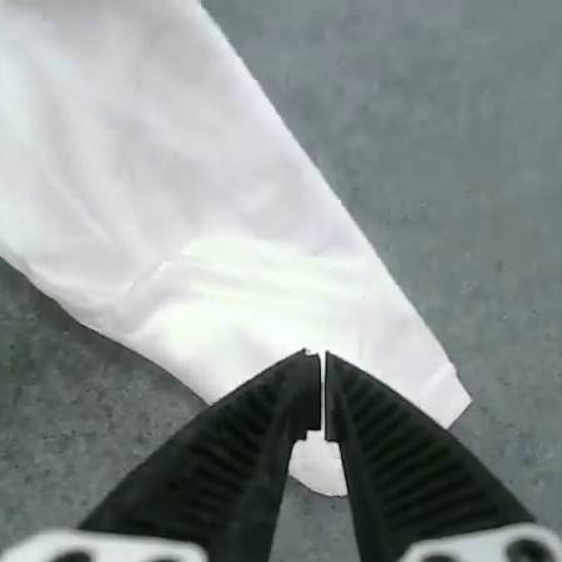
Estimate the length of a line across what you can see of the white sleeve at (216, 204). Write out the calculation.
Real size ≈ 13.8 cm
Endpoints: (67, 309), (299, 147)
Size in pixels = √((299 - 67)² + (309 - 147)²) = 283 px
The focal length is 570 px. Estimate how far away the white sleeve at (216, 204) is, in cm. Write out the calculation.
Depth = focal length · real size / size in pixels = 570 · 13.8 / 283 = 27.8 cm
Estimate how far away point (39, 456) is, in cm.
26.3
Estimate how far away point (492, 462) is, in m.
0.34
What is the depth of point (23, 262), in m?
0.25
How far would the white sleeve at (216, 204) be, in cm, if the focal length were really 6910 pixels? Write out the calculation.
Depth = focal length · real size / size in pixels = 6910 · 13.8 / 283 = 337.0 cm
